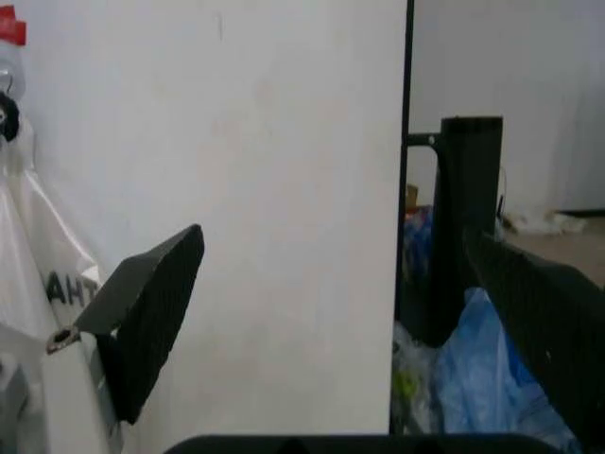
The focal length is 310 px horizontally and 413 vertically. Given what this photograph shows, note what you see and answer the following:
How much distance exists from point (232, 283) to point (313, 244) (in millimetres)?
126

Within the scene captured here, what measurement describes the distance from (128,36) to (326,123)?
0.265m

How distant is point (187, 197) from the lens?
1.370 feet

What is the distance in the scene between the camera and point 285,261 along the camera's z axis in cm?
44.7

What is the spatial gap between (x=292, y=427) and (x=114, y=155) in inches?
15.87

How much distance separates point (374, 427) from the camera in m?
0.515

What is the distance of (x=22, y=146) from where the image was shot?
1.243 feet

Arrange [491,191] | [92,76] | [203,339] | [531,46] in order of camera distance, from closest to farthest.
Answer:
[92,76], [203,339], [491,191], [531,46]

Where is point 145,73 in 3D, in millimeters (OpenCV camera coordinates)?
(-197, -149, 387)

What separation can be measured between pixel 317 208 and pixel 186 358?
257 millimetres

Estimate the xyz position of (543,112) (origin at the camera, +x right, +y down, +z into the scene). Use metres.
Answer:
(1.753, -0.629, 2.159)

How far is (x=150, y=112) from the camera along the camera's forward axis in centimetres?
39.5

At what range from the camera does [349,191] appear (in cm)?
44.1

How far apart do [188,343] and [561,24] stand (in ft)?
9.181

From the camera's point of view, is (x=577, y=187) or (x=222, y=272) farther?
(x=577, y=187)

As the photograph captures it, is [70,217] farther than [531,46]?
No

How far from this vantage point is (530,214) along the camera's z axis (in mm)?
2259

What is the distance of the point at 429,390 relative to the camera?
0.702 m

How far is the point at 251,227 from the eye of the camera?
433 mm

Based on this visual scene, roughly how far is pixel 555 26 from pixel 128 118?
276.0 centimetres

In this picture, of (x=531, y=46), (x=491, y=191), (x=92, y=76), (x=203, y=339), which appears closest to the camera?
(x=92, y=76)

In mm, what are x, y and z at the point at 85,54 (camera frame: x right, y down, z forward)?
(-266, -163, 376)

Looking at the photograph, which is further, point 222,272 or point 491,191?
point 491,191
